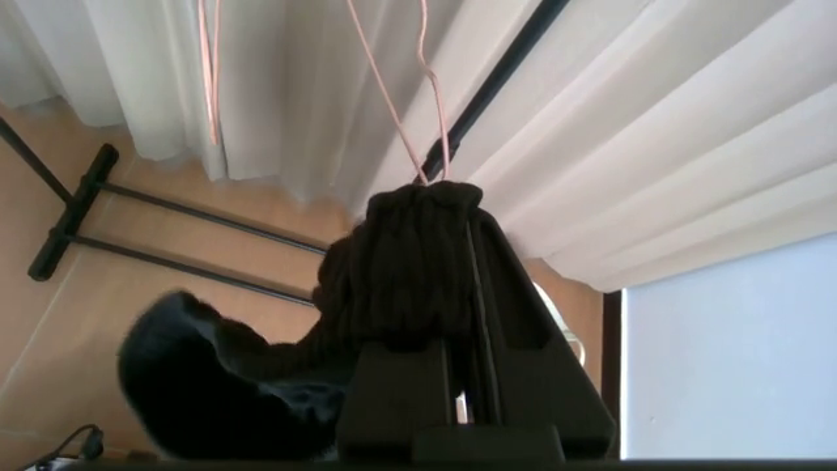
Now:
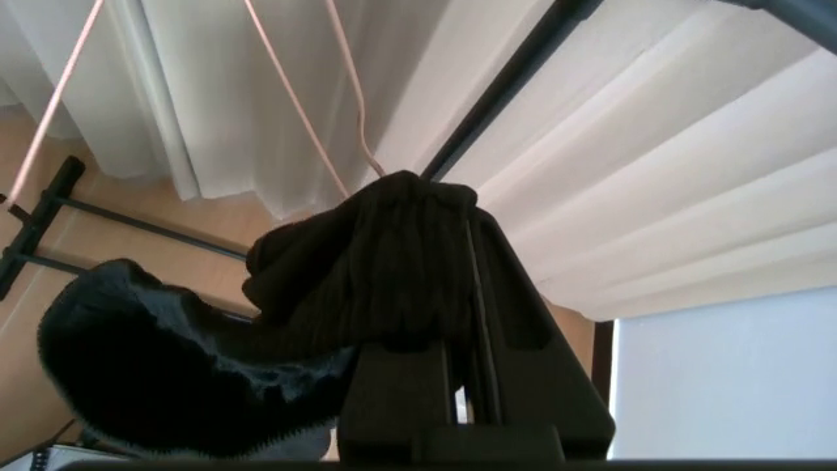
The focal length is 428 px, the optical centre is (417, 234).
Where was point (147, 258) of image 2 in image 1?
[180, 239]
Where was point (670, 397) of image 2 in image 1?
[678, 356]
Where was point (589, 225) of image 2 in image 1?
[597, 188]
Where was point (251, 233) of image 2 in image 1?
[276, 213]
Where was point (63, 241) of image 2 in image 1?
[102, 222]
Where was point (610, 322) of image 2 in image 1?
[617, 292]
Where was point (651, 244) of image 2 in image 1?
[656, 204]
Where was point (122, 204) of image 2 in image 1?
[154, 188]
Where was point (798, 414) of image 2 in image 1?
[799, 357]
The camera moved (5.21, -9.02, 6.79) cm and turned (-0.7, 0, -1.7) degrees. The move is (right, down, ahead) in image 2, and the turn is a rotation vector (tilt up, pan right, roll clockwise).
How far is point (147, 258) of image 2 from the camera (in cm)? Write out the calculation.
In image 1: (180, 239)
Lens distortion: small
Corrected for the turn = (180, 239) rotated by (0.7, 0, 1.7) degrees = (180, 227)
Parallax in x = 180 − 147 = 33 px
Pixels from centre = 180 − 417 = -237 px
Depth = (focal length × move right − pixels from centre × move ahead) / parallax = (428 × 5.21 − (-237) × 6.79) / 33 = (2229.88 − (-1609.23)) / 33 = 3839.11 / 33 = 116.3 cm
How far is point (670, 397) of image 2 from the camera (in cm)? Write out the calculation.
In image 1: (678, 356)
Lens distortion: small
Corrected for the turn = (678, 356) rotated by (0.7, 0, 1.7) degrees = (673, 358)
Parallax in y = 358 − 397 = -39 px
Pixels from centre = 358 − 234 = 124 px
Depth = (focal length × move down − pixels from centre × move ahead) / parallax = (428 × (-9.02) − 124 × 6.79) / (-39) = (-3860.56 − 841.96) / (-39) = -4702.52 / (-39) = 120.6 cm
